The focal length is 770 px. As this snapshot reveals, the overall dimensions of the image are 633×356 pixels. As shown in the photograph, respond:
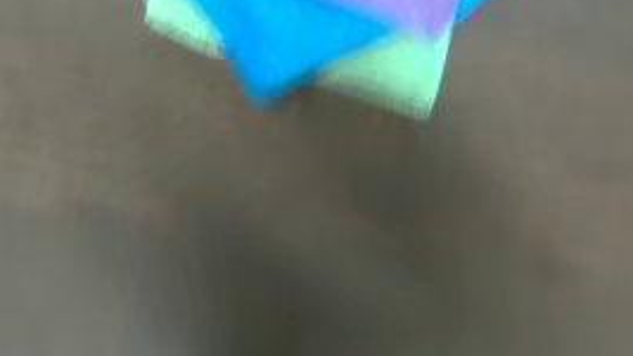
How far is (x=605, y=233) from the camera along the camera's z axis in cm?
38.9

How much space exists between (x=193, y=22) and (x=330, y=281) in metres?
0.146

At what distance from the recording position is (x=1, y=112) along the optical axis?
1.222 ft

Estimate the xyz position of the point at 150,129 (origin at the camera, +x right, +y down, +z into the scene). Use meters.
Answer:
(-0.083, -0.024, 0.379)

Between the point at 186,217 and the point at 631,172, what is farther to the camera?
the point at 631,172

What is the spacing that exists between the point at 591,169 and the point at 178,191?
0.692 ft

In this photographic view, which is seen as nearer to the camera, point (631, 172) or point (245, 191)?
point (245, 191)

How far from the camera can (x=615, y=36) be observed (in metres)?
0.447

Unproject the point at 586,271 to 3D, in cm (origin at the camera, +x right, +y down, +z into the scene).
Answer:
(12.9, 4.5, 37.9)

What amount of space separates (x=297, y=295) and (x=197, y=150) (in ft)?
0.287

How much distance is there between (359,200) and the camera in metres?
0.379

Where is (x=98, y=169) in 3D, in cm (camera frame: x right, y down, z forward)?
(-10.6, -0.4, 36.6)

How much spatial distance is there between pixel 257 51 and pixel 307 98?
0.056 meters

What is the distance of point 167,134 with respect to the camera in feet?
1.247

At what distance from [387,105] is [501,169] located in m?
0.066

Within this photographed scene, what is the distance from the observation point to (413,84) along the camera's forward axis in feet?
1.277

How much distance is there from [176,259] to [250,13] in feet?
0.385

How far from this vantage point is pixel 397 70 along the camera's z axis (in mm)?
386

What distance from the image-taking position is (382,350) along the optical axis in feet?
1.139

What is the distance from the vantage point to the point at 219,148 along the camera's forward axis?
38.1 cm
